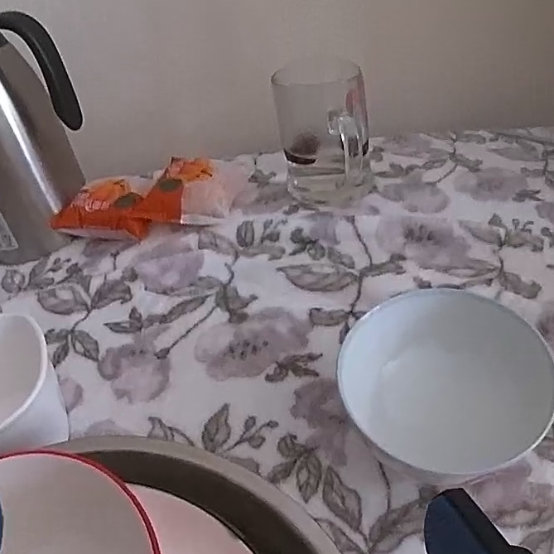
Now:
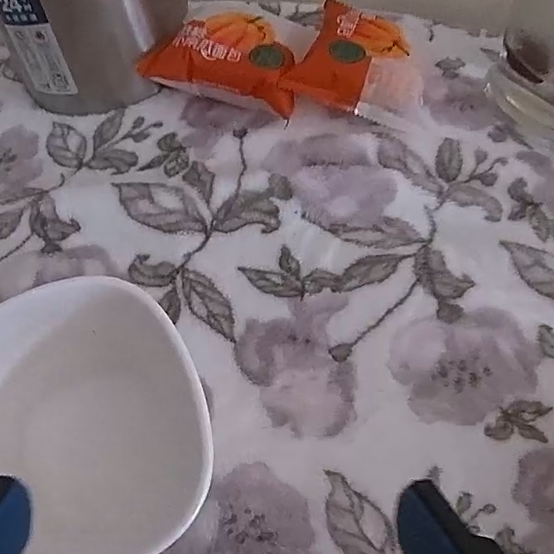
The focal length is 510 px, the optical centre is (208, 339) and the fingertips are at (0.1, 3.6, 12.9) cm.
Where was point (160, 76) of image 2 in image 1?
[64, 227]
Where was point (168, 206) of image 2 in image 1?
[64, 298]
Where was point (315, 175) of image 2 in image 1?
[151, 263]
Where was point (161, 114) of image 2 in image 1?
[70, 254]
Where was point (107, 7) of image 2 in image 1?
[27, 185]
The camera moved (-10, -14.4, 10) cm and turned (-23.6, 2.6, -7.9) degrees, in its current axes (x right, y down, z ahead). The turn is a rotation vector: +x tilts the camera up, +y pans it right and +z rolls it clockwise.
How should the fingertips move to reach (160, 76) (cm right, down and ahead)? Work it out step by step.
Match in image 1: (64, 227)
Lens distortion: too large to triangulate
Depth by eye: about 27.7 cm
Right of the camera: about -2.9 cm
Down from the camera: about -15.8 cm
From the fingertips = (right, down, depth) - fingertips = (-2.9, -15.8, 27.7) - (0.1, 3.6, 12.9) = (-3.0, -19.4, 14.8) cm
Would closing now pinch that exact spot? no
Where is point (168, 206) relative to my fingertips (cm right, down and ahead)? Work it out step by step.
Match in image 1: (64, 298)
Lens distortion: small
Corrected for the turn = (64, 298) rotated by (23.6, -2.6, 7.9) degrees = (40, 38)
Shift in y = 38 - 206 = -168 px
Pixels from centre = 38 - 339 = -301 px
Depth = (focal length * move down - pixels from centre * move ahead) / shift = (510 * (-14.4) - (-301) * 10) / (-168) = (-7344 - (-3010)) / (-168) = -4334 / (-168) = 25.8 cm
Right of the camera: about -2.1 cm
Down from the camera: about -6.9 cm
From the fingertips = (right, down, depth) - fingertips = (-2.1, -6.9, 25.8) - (0.1, 3.6, 12.9) = (-2.2, -10.5, 12.9) cm
Would closing now pinch that exact spot? no
